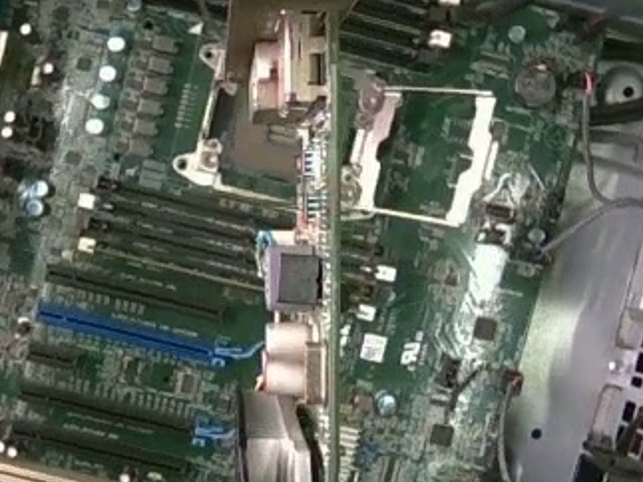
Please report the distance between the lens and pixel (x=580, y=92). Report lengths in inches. 16.3 in
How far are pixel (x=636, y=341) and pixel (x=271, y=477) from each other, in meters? 0.347 m
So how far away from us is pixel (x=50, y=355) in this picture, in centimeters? 37.8 cm
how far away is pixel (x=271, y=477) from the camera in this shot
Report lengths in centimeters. 12.6 cm
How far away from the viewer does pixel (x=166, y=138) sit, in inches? 15.3 in
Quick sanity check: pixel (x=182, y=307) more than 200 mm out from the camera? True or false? True
